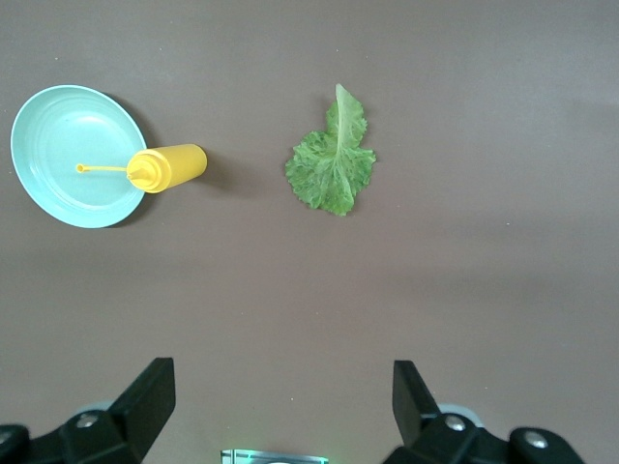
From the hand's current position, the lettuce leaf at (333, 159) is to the right.
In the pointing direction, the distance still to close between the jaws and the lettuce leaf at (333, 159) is 36.8 centimeters.
